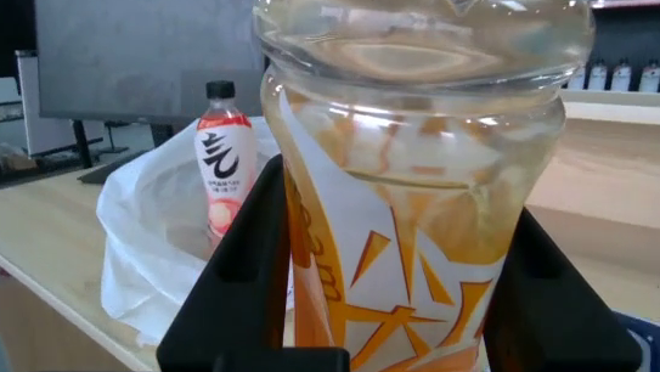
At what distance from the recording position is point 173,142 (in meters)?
0.461

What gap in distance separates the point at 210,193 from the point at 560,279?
0.416 meters

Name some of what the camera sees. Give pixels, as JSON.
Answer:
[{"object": "bottle", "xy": [416, 201]}]

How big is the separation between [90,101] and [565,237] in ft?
2.848

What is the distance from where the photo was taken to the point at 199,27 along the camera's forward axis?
0.718 metres

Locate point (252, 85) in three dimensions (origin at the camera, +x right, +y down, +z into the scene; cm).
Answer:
(-13.6, -17.7, 70.7)

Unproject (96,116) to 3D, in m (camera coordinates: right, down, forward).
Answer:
(-0.462, -0.139, 0.808)

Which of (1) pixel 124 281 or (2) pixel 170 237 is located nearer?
(1) pixel 124 281

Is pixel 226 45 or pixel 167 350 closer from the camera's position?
pixel 167 350

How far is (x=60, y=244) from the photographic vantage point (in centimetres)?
56.5

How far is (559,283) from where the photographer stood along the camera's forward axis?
7.8cm

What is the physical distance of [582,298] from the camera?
7.5 centimetres

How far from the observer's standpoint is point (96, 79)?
0.793 metres

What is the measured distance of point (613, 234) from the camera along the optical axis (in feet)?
1.718

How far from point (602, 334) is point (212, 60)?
2.452 feet

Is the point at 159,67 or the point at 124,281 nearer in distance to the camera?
the point at 124,281

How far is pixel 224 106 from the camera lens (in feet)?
1.438

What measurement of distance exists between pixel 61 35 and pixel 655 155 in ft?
3.385
